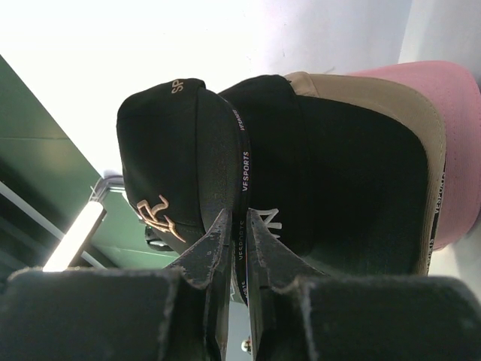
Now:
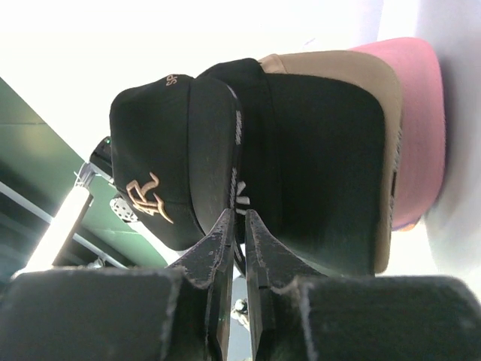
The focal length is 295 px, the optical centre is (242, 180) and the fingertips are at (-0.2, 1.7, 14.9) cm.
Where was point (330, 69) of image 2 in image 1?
[365, 98]
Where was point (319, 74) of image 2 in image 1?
[354, 102]
